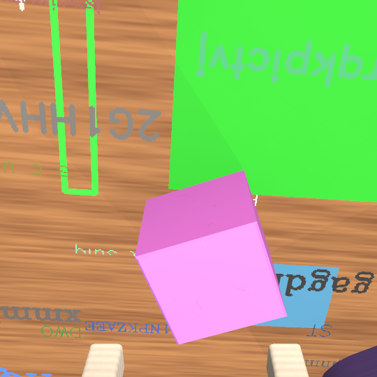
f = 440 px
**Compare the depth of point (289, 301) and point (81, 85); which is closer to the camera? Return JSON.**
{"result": "point (81, 85)"}

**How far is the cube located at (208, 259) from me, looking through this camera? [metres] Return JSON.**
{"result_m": 0.143}

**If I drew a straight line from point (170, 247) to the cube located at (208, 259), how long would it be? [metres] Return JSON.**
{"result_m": 0.013}

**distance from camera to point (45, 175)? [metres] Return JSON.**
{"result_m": 0.176}

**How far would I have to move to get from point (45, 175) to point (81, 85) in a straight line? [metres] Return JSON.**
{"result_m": 0.040}

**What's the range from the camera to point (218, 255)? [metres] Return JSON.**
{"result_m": 0.143}

